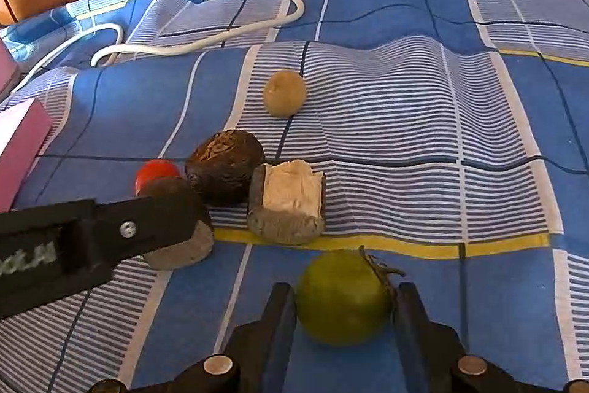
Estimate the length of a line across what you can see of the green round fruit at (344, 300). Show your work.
Real size ≈ 3.2 cm
Edge pixels: (344, 250), (344, 345)
Apparent size = 345 − 250 = 95 px
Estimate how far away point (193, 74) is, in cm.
24.1
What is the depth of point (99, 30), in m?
0.366
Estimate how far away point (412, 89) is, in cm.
20.9
